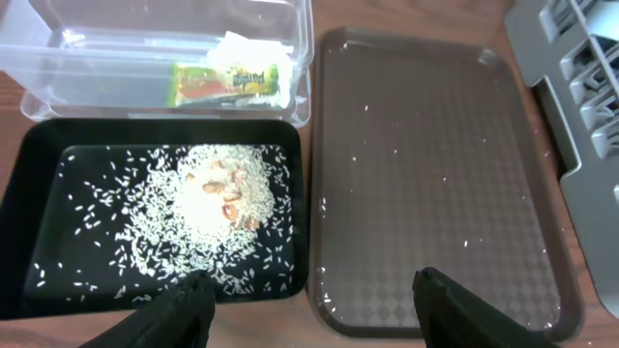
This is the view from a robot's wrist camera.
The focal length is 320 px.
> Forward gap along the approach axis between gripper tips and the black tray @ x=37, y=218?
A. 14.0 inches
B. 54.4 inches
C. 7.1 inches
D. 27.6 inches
C. 7.1 inches
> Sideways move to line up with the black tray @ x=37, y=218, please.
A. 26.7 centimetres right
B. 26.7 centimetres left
B. 26.7 centimetres left
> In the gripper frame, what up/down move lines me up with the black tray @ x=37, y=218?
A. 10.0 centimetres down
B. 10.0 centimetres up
A. 10.0 centimetres down
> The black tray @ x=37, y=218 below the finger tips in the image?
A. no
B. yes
A. no
